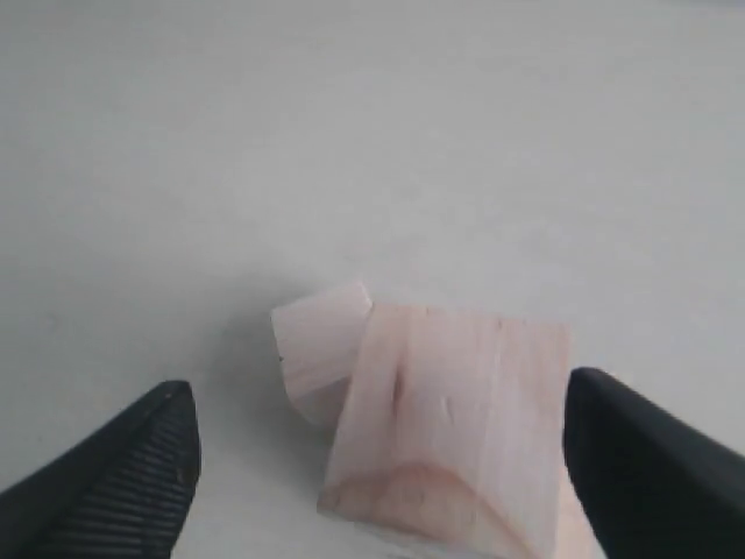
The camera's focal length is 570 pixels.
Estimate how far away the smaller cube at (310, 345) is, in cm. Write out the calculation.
True size ≈ 5.6 cm
Edge pixels: (293, 404), (327, 290)
Size in pixels = √((327 - 293)² + (404 - 290)²) = 119 px
Depth = focal length × true size / size in pixels = 570 × 5.6 / 119 = 26.8 cm
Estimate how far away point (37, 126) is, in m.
0.485
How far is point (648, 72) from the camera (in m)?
0.379
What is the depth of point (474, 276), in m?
0.327
